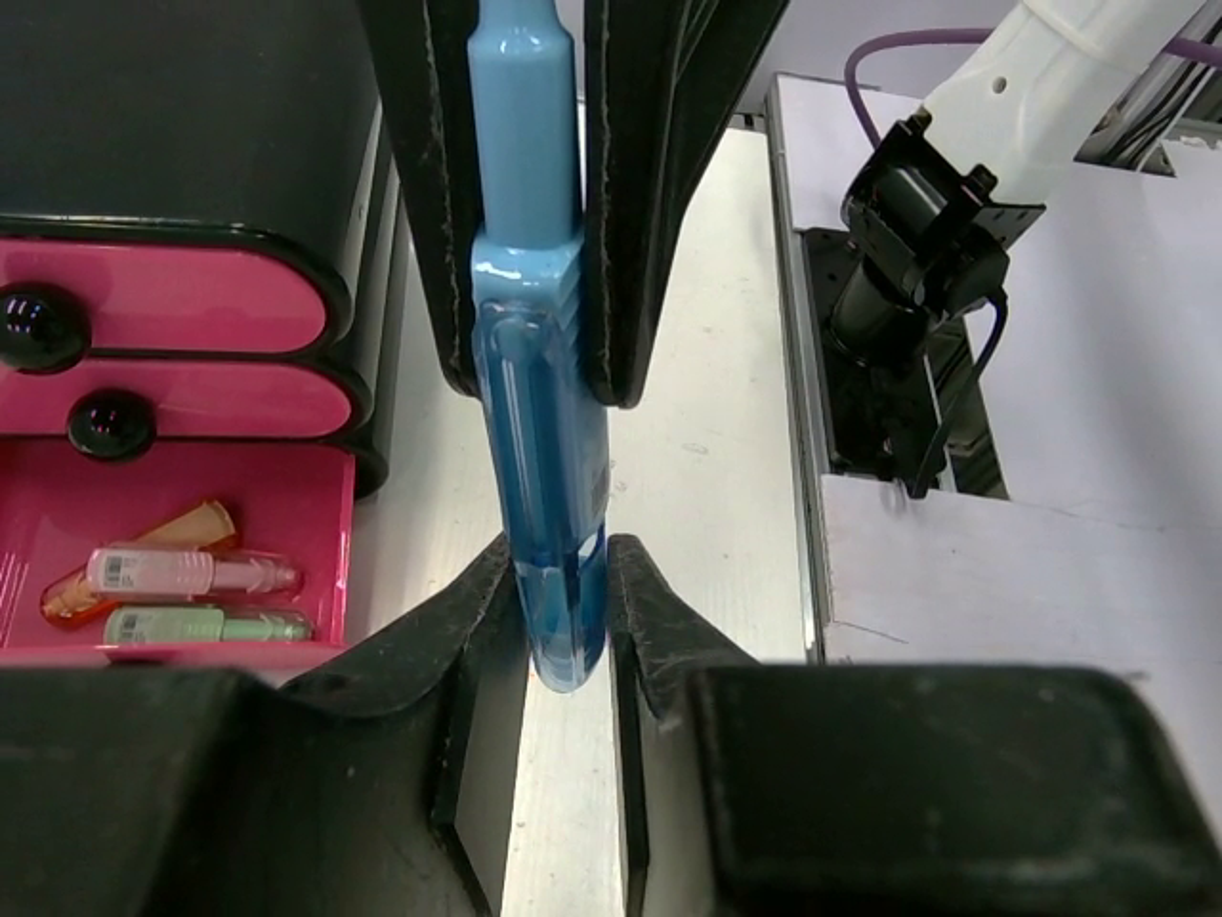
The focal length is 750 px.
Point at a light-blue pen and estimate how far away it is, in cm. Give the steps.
Pixel: (541, 409)
Endpoints: (474, 350), (578, 340)
Apparent size = √((578 − 474)² + (350 − 340)²) = 104 px
Actual size ≈ 1.2 cm
Depth = focal length × actual size ÷ apparent size = 750 × 1.2 ÷ 104 = 8.7 cm
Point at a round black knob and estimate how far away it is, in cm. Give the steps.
Pixel: (44, 325)
Endpoints: (44, 287), (44, 371)
Apparent size = 371 − 287 = 84 px
Actual size ≈ 2.7 cm
Depth = focal length × actual size ÷ apparent size = 750 × 2.7 ÷ 84 = 24.1 cm
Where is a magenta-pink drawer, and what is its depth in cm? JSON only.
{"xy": [197, 400], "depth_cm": 30.1}
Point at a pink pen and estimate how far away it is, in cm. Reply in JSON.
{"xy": [142, 572], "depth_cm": 32.3}
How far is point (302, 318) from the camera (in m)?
0.27
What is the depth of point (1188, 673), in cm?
40.5
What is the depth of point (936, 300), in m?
0.40
